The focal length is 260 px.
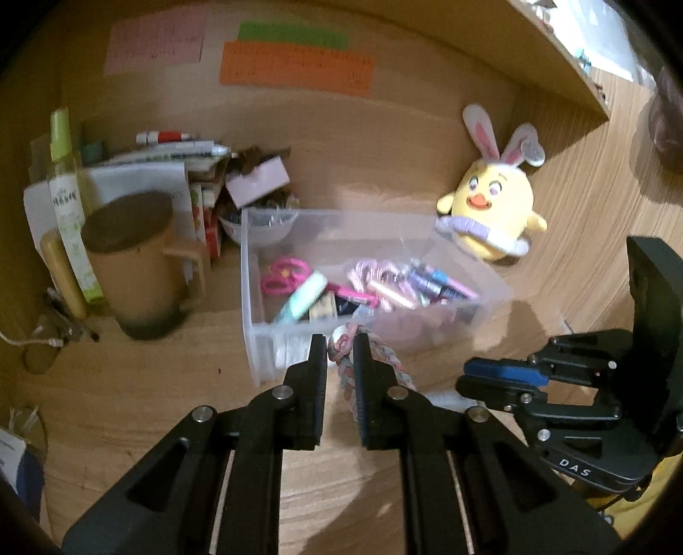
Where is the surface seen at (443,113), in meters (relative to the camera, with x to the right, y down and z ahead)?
(0.174, -0.277, 0.359)

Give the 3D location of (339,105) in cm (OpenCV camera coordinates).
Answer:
(-0.2, -24.1, 31.3)

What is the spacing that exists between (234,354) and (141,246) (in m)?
0.122

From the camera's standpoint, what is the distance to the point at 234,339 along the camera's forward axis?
0.744ft

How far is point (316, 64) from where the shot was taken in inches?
10.36

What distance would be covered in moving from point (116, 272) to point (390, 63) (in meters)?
0.415

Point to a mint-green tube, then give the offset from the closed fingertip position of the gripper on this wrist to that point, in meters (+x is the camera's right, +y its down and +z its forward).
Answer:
(305, 294), offset (-0.030, -0.019, 0.094)

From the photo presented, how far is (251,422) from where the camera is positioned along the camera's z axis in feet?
0.210

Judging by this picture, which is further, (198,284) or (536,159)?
(536,159)

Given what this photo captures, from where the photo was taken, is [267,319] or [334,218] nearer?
[267,319]

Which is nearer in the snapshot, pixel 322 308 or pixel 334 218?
pixel 322 308

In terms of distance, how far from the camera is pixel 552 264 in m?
0.361

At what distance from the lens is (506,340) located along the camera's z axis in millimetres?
282

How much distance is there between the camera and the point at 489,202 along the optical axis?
36.0 cm

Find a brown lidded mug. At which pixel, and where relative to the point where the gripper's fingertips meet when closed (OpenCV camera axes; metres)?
(136, 264), offset (-0.150, -0.044, 0.020)

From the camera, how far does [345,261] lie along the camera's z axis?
1.117 feet

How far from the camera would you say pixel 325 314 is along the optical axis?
22.2cm

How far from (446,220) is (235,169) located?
1.104 ft

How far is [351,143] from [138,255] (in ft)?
1.059
